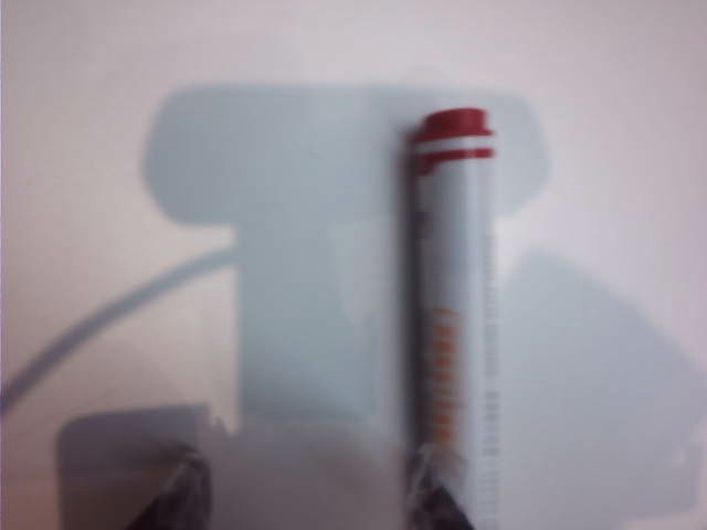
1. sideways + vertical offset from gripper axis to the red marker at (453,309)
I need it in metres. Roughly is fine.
right by 0.03, up by 0.02
